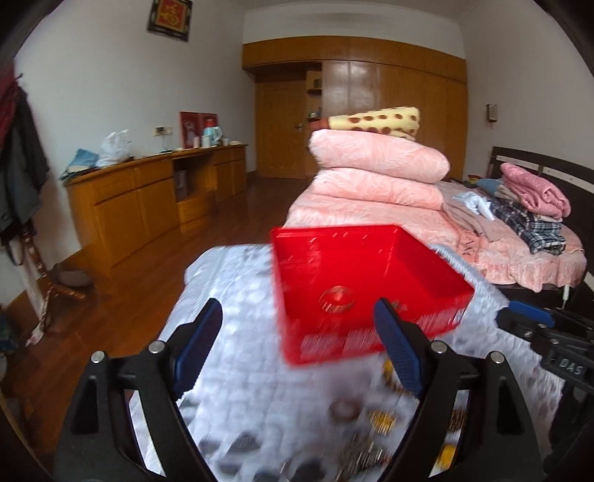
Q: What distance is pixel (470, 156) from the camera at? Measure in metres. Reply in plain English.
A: Pixel (470, 156) sits 2.512 metres from the camera.
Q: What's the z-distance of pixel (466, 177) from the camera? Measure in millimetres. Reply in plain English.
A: Pixel (466, 177) appears at a camera distance of 2698 millimetres.
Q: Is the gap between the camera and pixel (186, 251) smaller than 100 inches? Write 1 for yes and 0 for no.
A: 1
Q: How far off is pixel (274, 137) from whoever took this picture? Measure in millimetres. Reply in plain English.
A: Along the camera's viewing axis, pixel (274, 137) is 3794 millimetres out.
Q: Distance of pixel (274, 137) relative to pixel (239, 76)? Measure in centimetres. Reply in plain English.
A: The real-world distance between pixel (239, 76) and pixel (274, 137) is approximately 130.9 centimetres.
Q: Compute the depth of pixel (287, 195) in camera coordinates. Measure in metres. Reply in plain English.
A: In camera coordinates, pixel (287, 195) has a depth of 2.886 metres.
